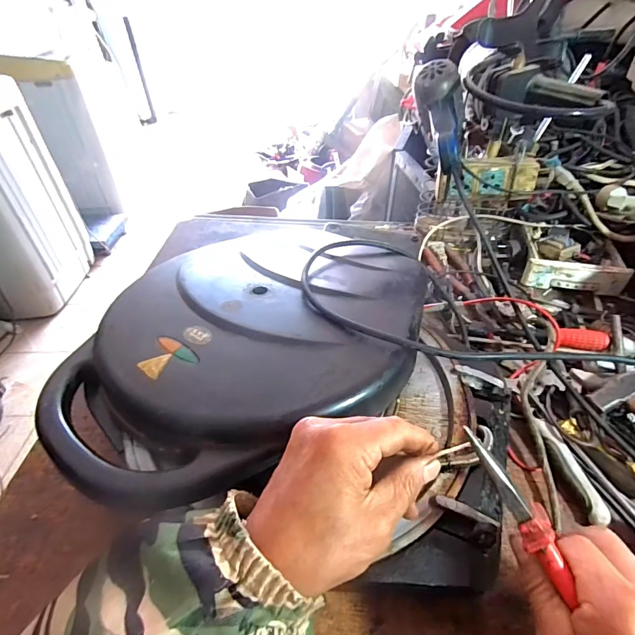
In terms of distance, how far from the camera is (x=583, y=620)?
0.704 ft

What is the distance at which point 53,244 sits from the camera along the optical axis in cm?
178.1

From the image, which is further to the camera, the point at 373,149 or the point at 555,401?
the point at 373,149

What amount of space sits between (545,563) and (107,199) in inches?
103.54

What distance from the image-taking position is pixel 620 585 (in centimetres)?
21.1

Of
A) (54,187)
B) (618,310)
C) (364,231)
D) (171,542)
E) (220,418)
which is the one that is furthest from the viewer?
(54,187)

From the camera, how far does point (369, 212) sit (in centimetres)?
180.4

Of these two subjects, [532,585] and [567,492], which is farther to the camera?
[567,492]

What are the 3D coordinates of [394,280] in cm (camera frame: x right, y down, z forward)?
(8.4, -4.1, 43.7)

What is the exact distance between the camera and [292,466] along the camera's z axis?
238 mm

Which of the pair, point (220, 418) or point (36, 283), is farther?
point (36, 283)

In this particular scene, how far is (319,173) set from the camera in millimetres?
2527

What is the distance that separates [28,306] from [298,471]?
1866 millimetres

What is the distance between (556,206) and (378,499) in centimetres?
59.3

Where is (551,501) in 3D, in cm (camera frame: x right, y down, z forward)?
(20.7, 16.3, 35.7)

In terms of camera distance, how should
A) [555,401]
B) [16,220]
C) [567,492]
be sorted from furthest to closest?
[16,220] → [555,401] → [567,492]

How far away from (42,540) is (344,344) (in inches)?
11.77

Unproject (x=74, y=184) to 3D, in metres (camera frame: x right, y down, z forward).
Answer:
(-1.296, -0.712, 2.156)

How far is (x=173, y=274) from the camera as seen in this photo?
448 millimetres

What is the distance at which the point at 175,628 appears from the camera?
0.198 meters

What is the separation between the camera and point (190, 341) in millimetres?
353

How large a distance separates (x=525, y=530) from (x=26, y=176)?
2009mm

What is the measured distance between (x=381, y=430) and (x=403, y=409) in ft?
0.464
